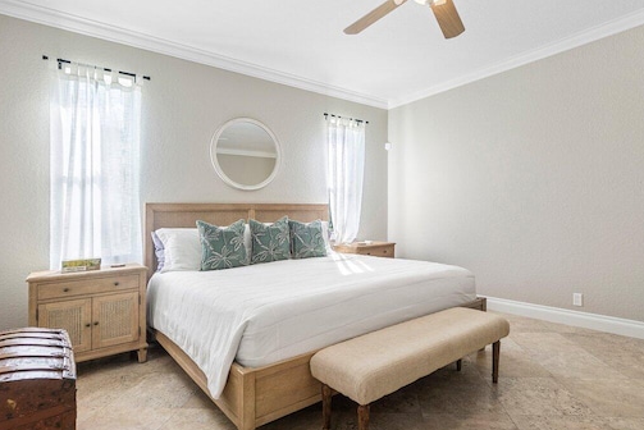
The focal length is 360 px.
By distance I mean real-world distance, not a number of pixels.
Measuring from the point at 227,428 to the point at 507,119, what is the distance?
12.8 ft

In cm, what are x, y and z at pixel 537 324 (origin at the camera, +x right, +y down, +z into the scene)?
(217, 110, 350)

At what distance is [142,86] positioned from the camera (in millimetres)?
3420

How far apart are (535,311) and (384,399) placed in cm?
236

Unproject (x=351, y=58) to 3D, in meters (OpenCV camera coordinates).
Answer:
(0.33, -1.70, 3.86)

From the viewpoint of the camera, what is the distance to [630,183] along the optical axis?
301 cm

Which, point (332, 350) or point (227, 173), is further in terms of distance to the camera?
point (227, 173)

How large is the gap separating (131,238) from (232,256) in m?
0.96

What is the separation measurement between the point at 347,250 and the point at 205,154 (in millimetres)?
1976

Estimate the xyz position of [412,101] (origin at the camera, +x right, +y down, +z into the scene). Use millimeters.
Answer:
(1306, -1614, 5029)

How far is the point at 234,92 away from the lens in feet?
13.0

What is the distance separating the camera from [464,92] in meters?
4.35

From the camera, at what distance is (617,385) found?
227 centimetres

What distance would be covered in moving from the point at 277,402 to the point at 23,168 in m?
2.71

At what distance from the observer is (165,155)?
3550 millimetres

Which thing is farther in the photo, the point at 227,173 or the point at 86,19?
the point at 227,173

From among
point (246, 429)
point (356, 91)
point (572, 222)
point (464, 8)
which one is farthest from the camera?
point (356, 91)

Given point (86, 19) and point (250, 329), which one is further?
point (86, 19)

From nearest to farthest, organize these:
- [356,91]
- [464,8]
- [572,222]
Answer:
1. [464,8]
2. [572,222]
3. [356,91]

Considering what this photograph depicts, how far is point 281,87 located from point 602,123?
132 inches

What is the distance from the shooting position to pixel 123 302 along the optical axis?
2.90 metres

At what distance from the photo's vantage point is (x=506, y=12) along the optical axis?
114 inches

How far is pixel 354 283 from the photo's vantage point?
7.52 feet
